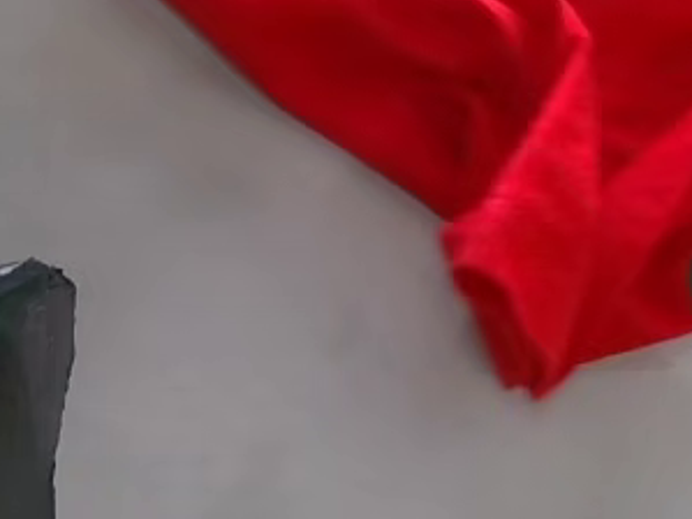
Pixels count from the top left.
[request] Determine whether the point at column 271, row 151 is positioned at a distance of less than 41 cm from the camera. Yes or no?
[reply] Yes.
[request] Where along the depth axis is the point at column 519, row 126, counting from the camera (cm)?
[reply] Looks like 23.4 cm.
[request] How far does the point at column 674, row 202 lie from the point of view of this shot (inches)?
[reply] Around 9.2 in.
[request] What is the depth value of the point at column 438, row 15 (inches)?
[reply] Depth: 8.9 in.
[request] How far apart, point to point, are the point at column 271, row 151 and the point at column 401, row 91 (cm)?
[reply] My estimate is 3.8 cm.
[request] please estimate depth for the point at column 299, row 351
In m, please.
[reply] It's 0.212 m away.
